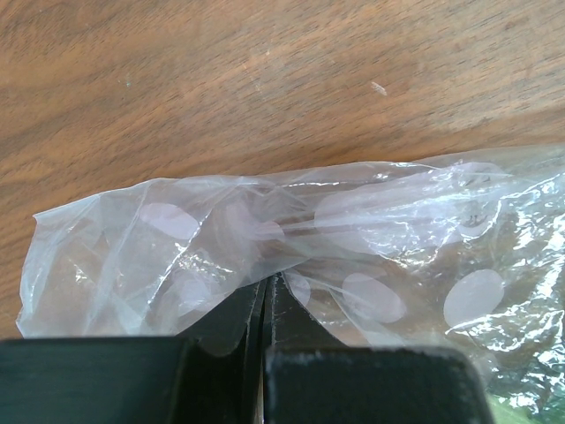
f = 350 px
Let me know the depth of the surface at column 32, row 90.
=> 141 millimeters
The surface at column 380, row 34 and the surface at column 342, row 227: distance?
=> 67 millimeters
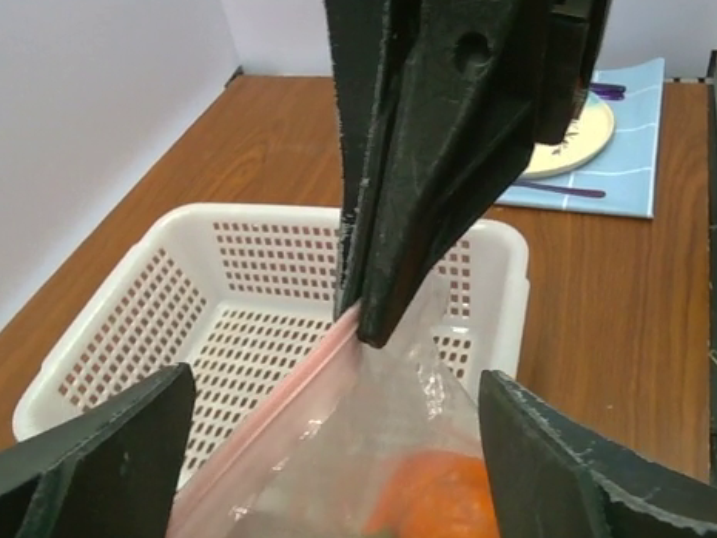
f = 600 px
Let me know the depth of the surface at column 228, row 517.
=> 138 millimeters
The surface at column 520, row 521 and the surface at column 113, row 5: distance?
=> 850 millimeters
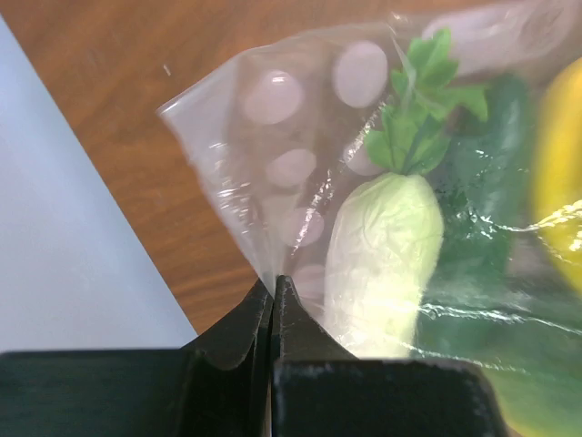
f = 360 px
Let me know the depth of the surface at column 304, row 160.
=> 220 millimeters
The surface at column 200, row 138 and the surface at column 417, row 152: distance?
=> 137 millimeters
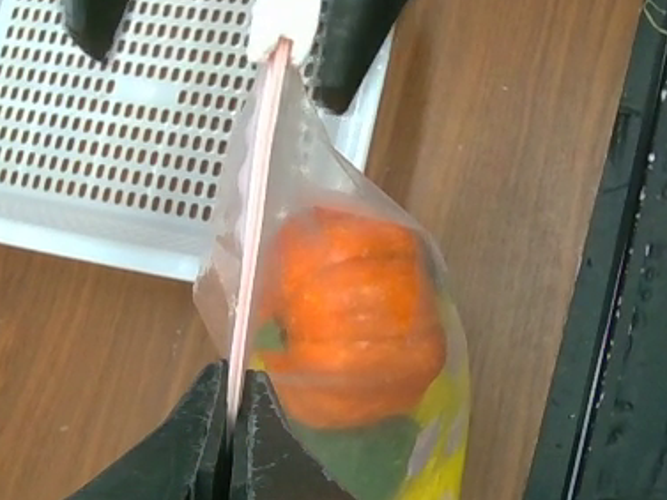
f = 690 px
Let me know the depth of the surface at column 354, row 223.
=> 218 millimeters
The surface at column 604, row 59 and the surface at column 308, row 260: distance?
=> 334 millimeters
